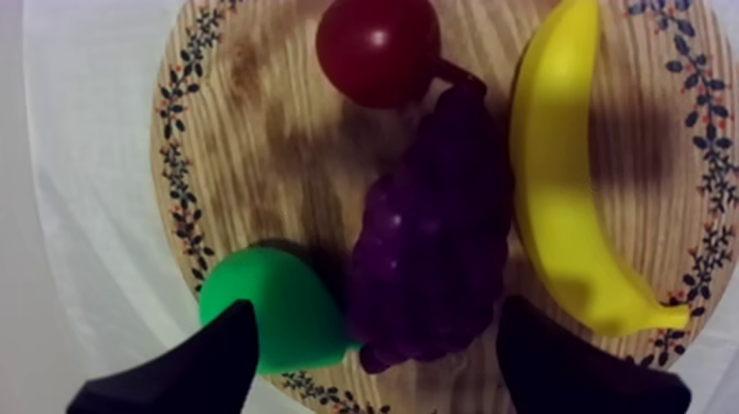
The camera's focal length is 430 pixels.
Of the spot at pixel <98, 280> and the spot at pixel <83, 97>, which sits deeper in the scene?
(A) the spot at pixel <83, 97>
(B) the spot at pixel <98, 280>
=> (B) the spot at pixel <98, 280>
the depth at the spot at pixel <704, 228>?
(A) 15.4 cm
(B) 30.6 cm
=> (A) 15.4 cm
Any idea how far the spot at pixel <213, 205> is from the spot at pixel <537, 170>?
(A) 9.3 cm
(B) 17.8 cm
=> (B) 17.8 cm
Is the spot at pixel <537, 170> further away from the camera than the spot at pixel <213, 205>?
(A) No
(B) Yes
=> (A) No
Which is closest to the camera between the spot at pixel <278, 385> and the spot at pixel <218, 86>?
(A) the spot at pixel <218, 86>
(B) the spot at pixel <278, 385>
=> (A) the spot at pixel <218, 86>
